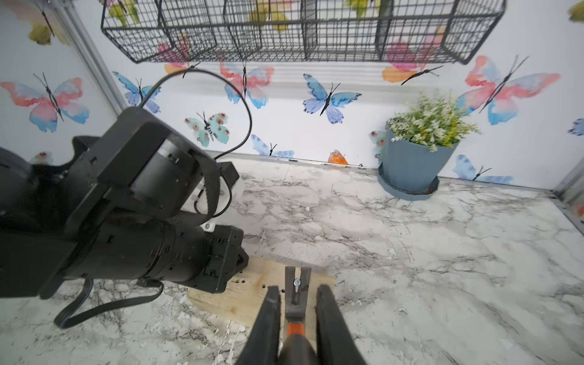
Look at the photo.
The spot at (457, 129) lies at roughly 0.353 m from the camera.
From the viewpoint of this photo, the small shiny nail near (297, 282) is 0.093 m away.
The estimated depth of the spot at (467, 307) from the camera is 0.299 m.
